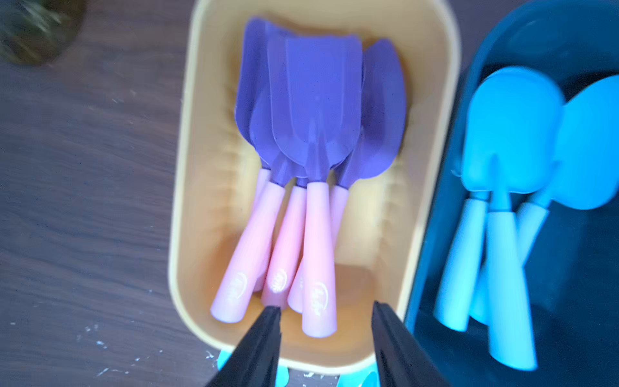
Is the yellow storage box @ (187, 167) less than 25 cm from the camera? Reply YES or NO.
YES

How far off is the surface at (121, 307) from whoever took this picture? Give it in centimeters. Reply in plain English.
Roughly 22.2 cm from the viewpoint.

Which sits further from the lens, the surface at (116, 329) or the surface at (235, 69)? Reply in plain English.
The surface at (116, 329) sits farther back.

